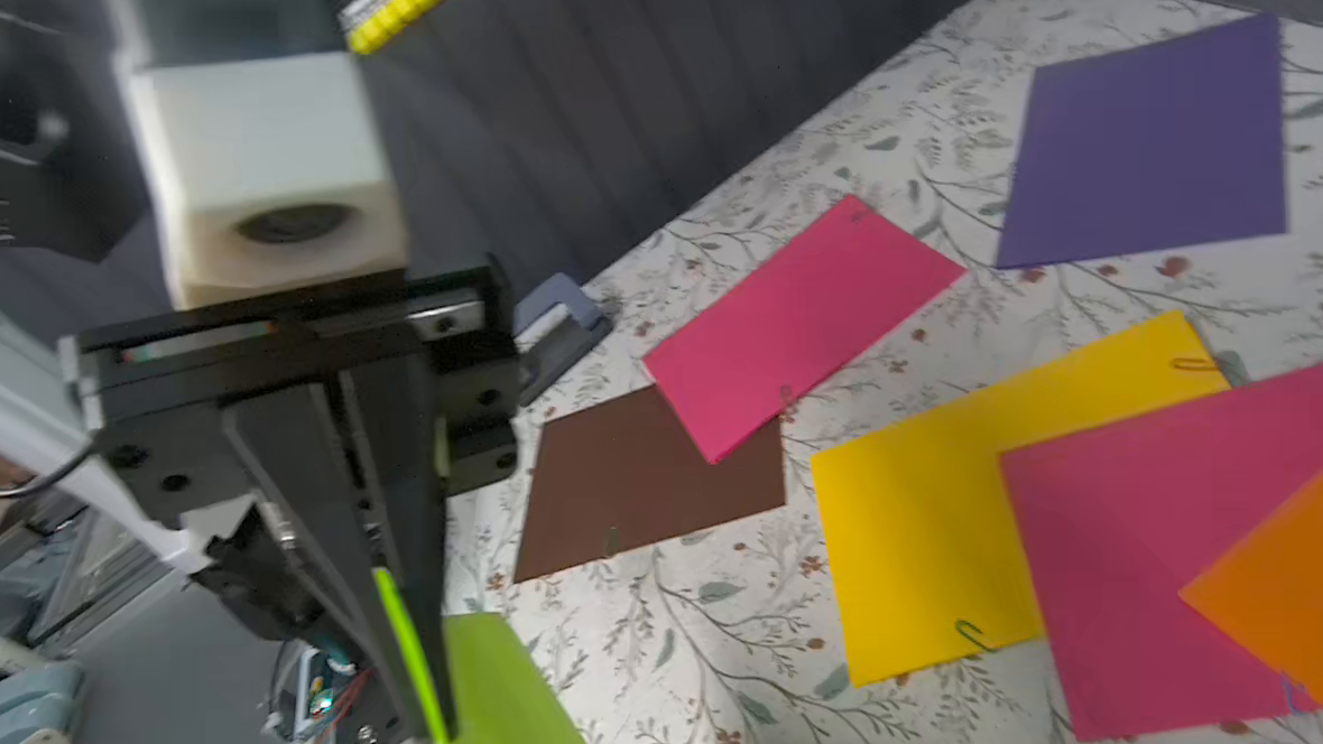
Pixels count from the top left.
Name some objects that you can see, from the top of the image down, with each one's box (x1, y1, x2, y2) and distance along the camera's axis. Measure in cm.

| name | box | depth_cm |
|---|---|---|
| purple paper sheet | [996, 15, 1287, 269] | 47.1 |
| pink paper sheet | [645, 197, 962, 463] | 55.2 |
| yellow paper sheet | [812, 313, 1227, 683] | 39.0 |
| brown paper sheet | [515, 387, 785, 582] | 55.4 |

